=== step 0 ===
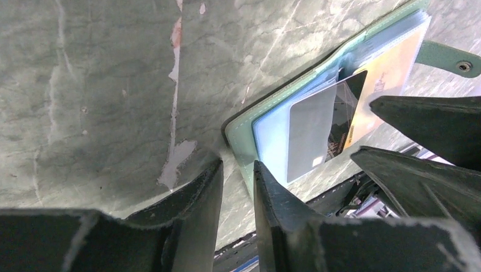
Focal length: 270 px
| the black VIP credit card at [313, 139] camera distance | 17.2 centimeters |
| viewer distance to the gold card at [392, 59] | 16.1 centimeters |
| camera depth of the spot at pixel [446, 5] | 19.5 centimeters |
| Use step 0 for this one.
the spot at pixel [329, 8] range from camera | 12.4 centimeters |
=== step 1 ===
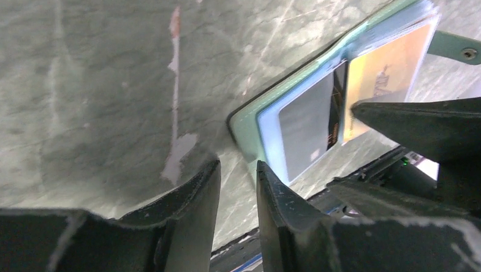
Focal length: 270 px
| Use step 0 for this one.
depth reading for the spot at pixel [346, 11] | 13.3 centimeters |
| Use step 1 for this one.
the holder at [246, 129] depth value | 14.0 centimeters |
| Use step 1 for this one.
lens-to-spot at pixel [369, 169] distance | 36.1 centimeters |
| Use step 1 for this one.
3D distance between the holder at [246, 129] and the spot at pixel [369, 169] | 28.7 centimeters |
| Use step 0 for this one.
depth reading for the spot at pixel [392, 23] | 16.0 centimeters |
